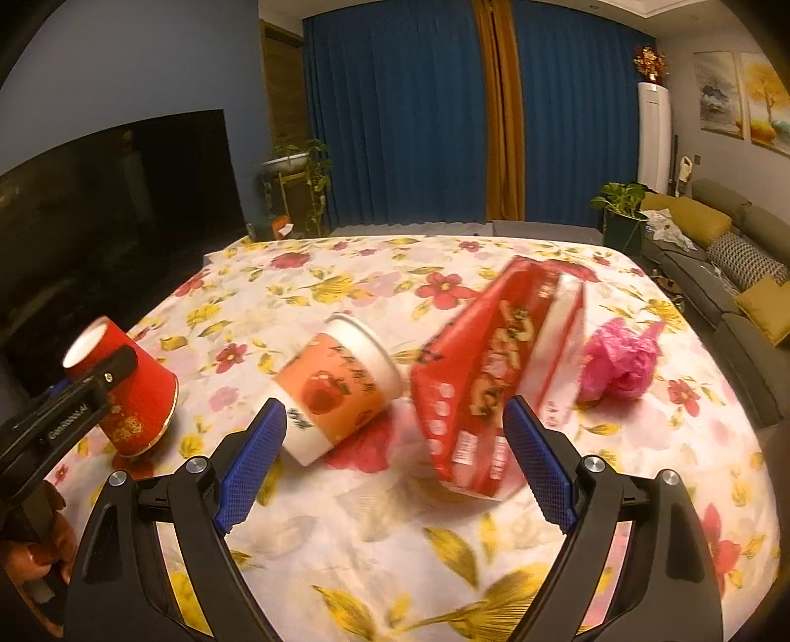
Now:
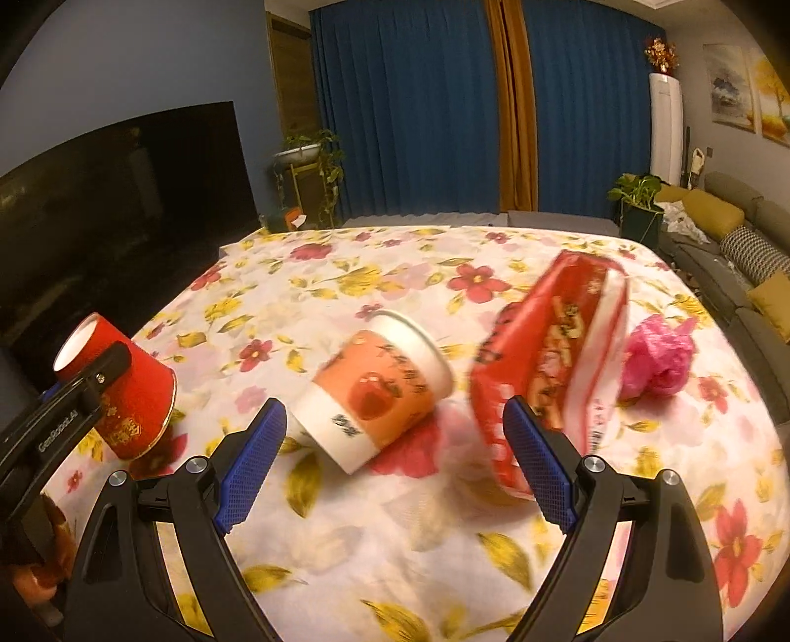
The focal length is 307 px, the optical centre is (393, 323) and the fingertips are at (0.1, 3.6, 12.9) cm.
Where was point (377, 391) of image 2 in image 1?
[327, 388]
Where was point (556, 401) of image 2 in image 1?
[502, 402]
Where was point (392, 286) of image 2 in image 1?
[362, 294]
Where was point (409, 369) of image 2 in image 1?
[357, 368]
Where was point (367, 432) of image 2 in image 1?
[318, 426]
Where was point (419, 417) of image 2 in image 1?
[371, 415]
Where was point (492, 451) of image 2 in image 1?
[429, 446]
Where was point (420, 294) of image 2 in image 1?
[388, 301]
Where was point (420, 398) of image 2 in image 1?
[369, 396]
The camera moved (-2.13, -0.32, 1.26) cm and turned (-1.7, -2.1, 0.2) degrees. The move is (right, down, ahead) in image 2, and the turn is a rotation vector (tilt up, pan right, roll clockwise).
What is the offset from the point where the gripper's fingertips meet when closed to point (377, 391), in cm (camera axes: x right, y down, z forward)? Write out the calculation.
Match in image 1: (327, 388)
Lens distortion: small
Corrected for the turn = (327, 388) rotated by (1.7, 2.1, -0.2) degrees = (339, 378)
Parallax in x = 339 - 377 = -38 px
Pixels from centre = 339 - 393 = -54 px
Depth = (focal length * move right - pixels from centre * move ahead) / parallax = (307 * (-2.13) - (-54) * 1.26) / (-38) = (-653.91 - (-68.04)) / (-38) = -585.87 / (-38) = 15.4 cm
Right of the camera = (x - centre x) * depth / focal length = (377 - 393) * 15.4 / 307 = -0.8 cm
Down from the camera = (y - centre y) * depth / focal length = (391 - 323) * 15.4 / 307 = 3.4 cm
Offset = (right, down, depth) - fingertips = (-0.8, 3.4, 15.4) - (0.1, 3.6, 12.9) = (-0.9, -0.2, 2.5) cm
Between the fingers? no
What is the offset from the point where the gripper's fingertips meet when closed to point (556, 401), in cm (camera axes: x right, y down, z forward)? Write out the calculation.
Match in image 1: (502, 402)
Lens distortion: too large to triangulate
Depth by eye: about 14.7 cm
Right of the camera: about 8.9 cm
Down from the camera: about 4.3 cm
Offset = (right, down, depth) - fingertips = (8.9, 4.3, 14.7) - (0.1, 3.6, 12.9) = (8.8, 0.7, 1.8) cm
Between the fingers? no
